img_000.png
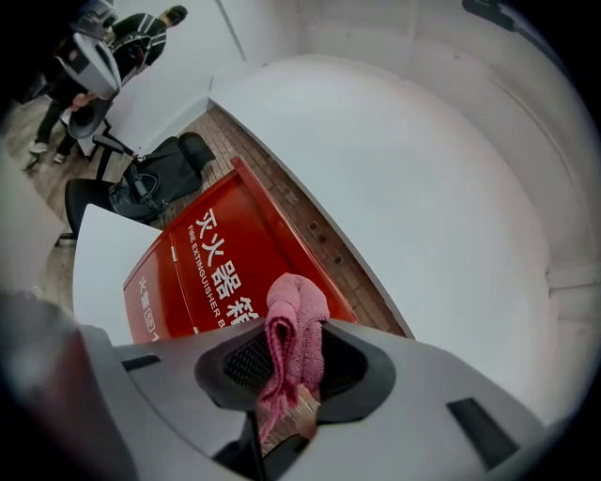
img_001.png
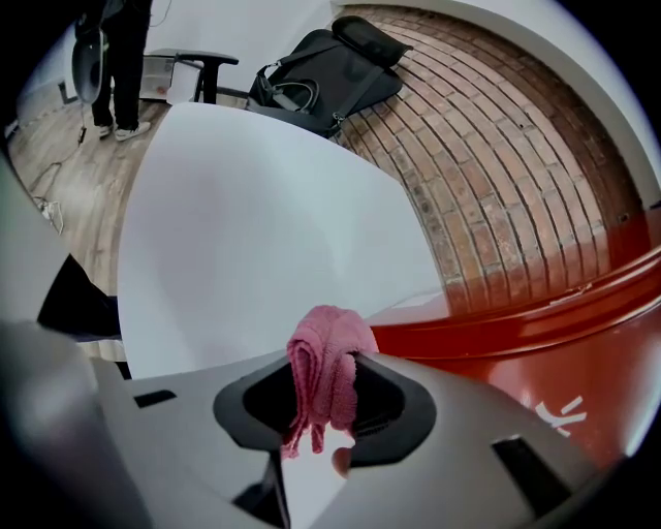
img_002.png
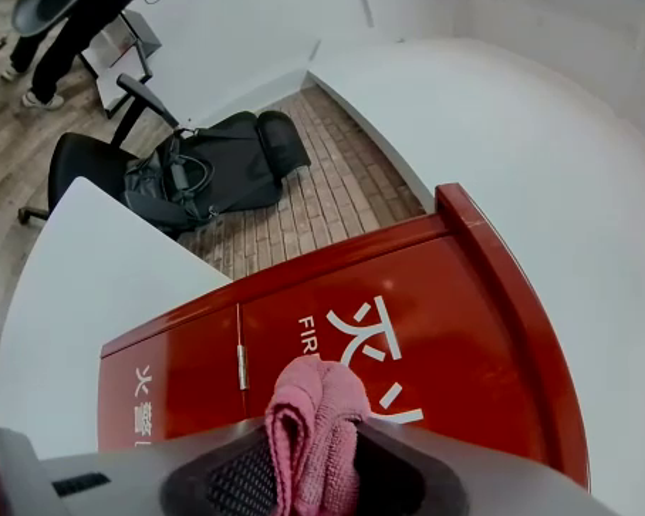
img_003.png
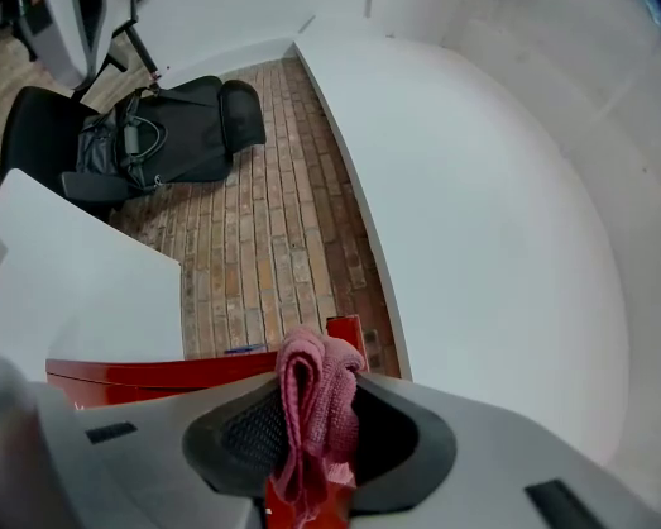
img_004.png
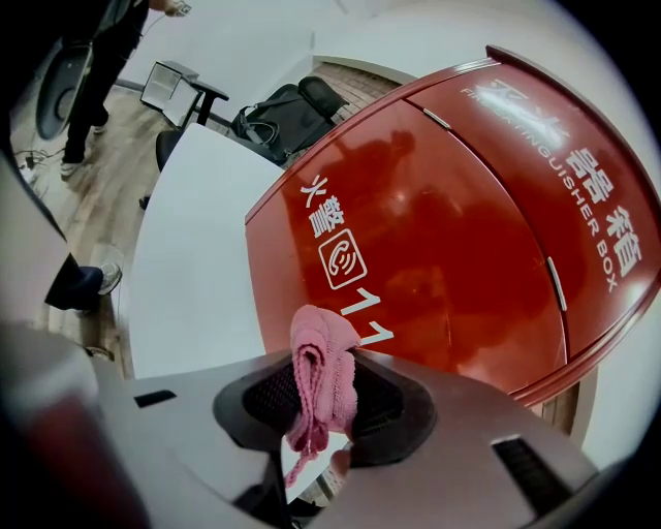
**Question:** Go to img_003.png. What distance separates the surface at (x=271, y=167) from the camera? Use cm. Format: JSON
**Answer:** {"value_cm": 76.3}

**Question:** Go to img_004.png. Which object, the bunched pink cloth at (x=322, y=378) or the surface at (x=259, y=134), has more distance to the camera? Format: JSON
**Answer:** {"value": "surface at (x=259, y=134)"}

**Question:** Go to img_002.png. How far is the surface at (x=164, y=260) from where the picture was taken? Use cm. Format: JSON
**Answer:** {"value_cm": 47.0}

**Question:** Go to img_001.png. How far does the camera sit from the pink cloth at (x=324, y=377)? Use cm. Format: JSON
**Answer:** {"value_cm": 8.0}

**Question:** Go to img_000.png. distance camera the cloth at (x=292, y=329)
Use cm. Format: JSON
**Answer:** {"value_cm": 8.1}

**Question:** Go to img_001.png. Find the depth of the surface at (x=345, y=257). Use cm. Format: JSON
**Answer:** {"value_cm": 18.6}

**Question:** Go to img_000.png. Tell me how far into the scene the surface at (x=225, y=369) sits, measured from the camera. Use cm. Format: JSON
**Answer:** {"value_cm": 4.7}

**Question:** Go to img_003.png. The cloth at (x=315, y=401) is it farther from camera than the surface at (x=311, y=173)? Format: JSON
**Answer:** {"value": false}

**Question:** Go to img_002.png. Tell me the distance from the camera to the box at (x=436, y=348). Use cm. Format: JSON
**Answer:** {"value_cm": 11.3}

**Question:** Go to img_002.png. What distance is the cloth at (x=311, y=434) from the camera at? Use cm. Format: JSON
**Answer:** {"value_cm": 6.7}

